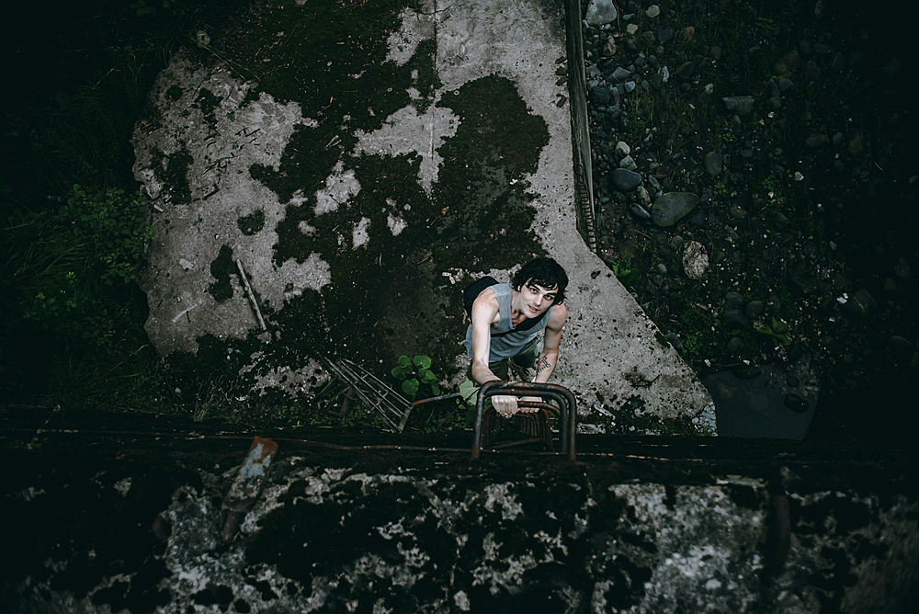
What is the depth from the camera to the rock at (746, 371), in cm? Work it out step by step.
Edges: (732, 372), (761, 372)
Real size parallel to the image plane ≈ 22.4 cm
Size in the image = 761 − 732 = 29 px
Focal length ≈ 430 px
Distance = focal length × real size ÷ size in the image = 430 × 22.4 ÷ 29 = 332.1 cm
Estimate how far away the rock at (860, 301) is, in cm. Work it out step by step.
Edges: (868, 291), (848, 311)
Real size parallel to the image plane ≈ 21.8 cm
Size in the image = √((868 − 848)² + (311 − 291)²) = 28 px
Distance = focal length × real size ÷ size in the image = 430 × 21.8 ÷ 28 = 334.8 cm
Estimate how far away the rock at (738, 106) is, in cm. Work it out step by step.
Edges: (722, 100), (754, 100)
Real size parallel to the image plane ≈ 27.0 cm
Size in the image = 754 − 722 = 32 px
Distance = focal length × real size ÷ size in the image = 430 × 27.0 ÷ 32 = 362.8 cm
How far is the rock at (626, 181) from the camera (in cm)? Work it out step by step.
Edges: (612, 179), (641, 179)
Real size parallel to the image plane ≈ 24.2 cm
Size in the image = 641 − 612 = 29 px
Distance = focal length × real size ÷ size in the image = 430 × 24.2 ÷ 29 = 358.8 cm
